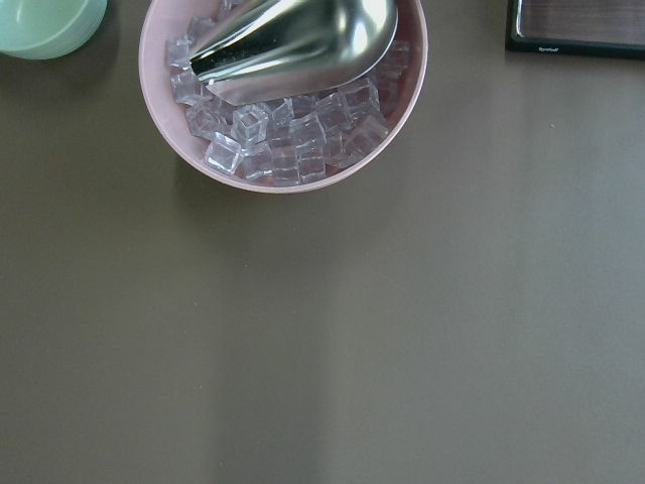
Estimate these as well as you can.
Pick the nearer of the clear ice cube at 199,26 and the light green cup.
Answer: the clear ice cube
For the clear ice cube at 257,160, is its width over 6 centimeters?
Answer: nope
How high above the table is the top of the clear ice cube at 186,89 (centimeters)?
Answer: 6.5 centimeters
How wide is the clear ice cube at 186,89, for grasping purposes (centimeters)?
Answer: 2.2 centimeters
